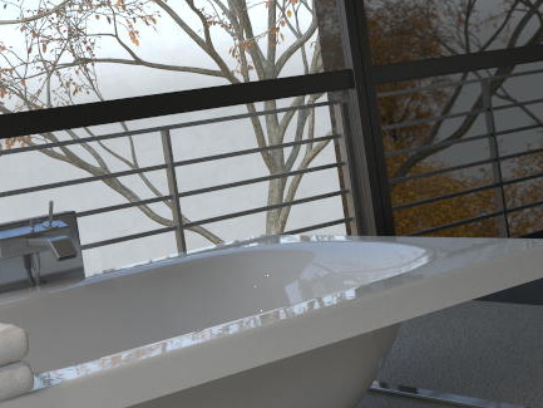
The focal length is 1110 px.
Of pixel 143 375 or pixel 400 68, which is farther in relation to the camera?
pixel 400 68

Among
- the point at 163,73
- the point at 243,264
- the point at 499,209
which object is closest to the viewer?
the point at 243,264

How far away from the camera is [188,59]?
257 inches

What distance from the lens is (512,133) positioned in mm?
4670

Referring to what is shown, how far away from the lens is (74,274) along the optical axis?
12.2ft

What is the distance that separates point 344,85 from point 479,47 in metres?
0.73

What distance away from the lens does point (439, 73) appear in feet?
16.1

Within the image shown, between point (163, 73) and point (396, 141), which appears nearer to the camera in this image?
point (396, 141)

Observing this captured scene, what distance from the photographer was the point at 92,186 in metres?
5.92

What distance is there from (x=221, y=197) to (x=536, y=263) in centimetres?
365

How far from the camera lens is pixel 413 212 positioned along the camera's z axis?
17.0ft

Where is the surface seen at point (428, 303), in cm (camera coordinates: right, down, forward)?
(38, 24, 278)

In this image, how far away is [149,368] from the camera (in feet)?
7.46

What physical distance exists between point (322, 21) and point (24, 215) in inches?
179

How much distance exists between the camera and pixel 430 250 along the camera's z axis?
3.24 meters

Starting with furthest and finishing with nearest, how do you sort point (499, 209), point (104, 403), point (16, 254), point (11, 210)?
point (11, 210) > point (499, 209) > point (16, 254) > point (104, 403)

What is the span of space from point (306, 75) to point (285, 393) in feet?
8.14

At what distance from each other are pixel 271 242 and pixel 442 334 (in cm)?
94

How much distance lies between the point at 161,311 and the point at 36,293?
42 centimetres

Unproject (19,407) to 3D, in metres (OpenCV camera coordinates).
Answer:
(-0.48, 0.38, 2.09)

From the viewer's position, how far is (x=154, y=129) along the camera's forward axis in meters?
7.85

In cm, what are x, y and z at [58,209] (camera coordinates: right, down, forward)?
(-111, 3, 575)

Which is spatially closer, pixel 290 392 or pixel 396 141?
pixel 290 392
